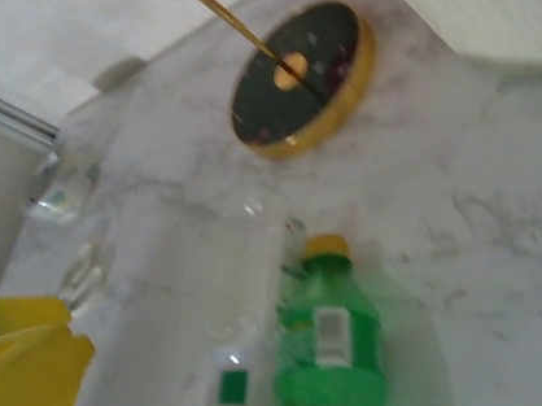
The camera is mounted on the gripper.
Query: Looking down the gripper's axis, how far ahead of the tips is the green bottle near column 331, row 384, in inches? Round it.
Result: about 4 in
